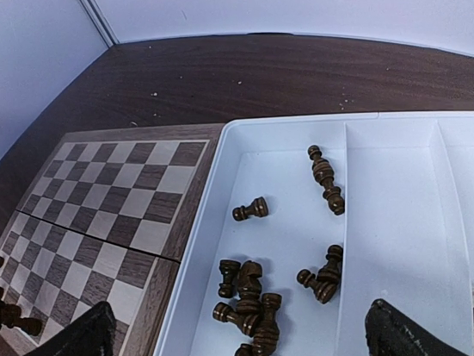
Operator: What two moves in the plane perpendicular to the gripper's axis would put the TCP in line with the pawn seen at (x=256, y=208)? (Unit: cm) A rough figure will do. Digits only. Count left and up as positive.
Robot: (-1, -3)
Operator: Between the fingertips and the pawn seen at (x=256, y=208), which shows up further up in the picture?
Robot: the pawn seen at (x=256, y=208)
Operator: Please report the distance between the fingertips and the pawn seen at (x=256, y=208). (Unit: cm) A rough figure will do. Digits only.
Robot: 14
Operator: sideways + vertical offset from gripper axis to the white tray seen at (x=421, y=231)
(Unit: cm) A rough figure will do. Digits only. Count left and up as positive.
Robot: (-13, -3)
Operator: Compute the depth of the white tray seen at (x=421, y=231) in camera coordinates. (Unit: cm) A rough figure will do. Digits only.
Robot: 18
